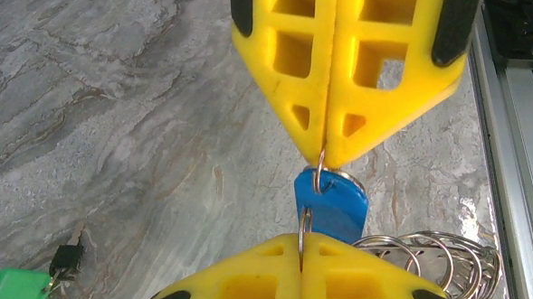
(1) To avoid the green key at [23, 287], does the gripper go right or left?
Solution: right
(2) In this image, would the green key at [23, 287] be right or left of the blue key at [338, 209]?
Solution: left
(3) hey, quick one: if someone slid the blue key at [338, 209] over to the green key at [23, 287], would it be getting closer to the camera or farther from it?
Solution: farther
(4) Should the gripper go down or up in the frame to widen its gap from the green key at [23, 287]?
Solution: up
